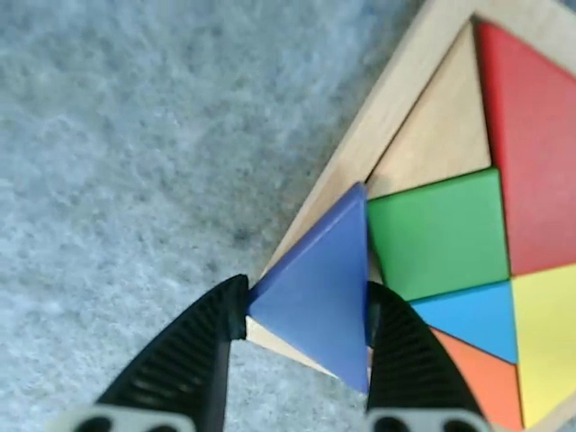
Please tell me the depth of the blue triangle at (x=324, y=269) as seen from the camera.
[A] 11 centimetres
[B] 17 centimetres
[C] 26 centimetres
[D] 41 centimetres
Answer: A
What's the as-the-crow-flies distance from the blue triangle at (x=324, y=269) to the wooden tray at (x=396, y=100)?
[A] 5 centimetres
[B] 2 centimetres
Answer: A
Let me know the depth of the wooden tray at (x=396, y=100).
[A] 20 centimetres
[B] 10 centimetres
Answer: B
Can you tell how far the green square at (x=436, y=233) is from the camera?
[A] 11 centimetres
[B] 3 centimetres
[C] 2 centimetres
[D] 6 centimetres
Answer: A
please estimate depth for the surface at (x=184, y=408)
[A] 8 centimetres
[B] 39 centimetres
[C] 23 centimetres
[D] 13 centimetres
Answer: A
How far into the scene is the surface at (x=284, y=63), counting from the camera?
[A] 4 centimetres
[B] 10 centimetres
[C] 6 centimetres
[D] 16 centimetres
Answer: B
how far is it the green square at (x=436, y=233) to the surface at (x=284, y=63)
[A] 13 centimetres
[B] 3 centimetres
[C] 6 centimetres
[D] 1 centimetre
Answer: C
